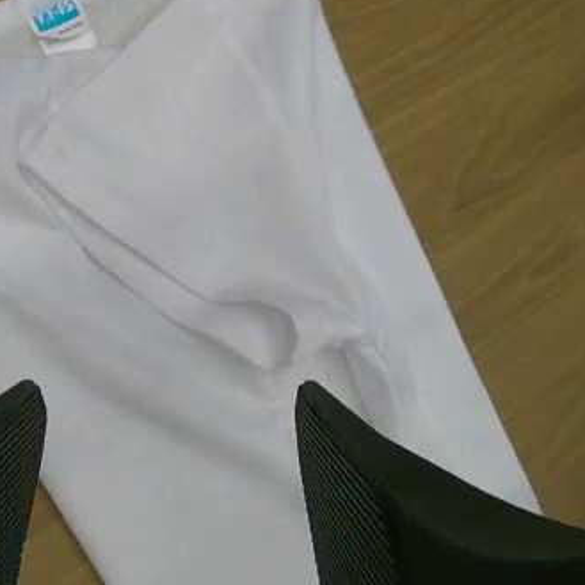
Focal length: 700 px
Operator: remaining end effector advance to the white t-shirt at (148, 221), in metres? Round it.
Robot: approximately 0.16 metres
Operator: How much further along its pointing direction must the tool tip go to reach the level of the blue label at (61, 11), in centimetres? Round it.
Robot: approximately 23 centimetres
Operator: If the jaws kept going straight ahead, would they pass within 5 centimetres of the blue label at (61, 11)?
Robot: nope
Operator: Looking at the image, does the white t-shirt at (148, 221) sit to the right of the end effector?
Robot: nope
